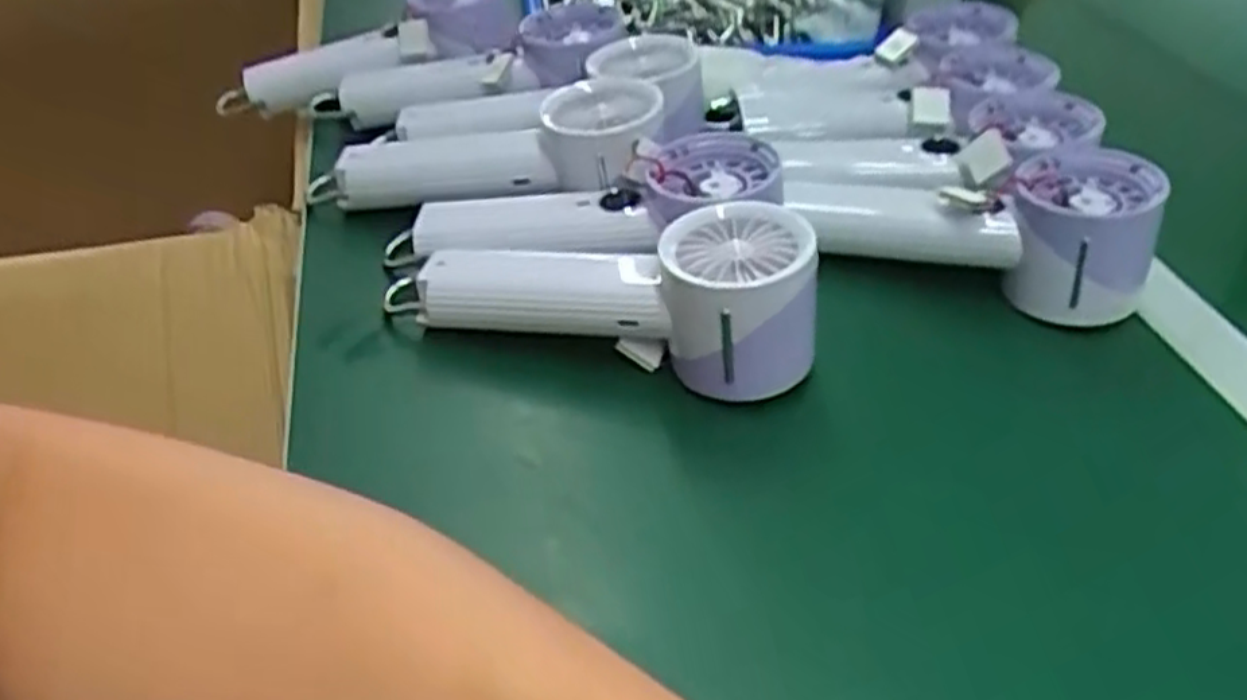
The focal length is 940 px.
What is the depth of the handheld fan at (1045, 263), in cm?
44.2
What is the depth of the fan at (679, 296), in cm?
40.7
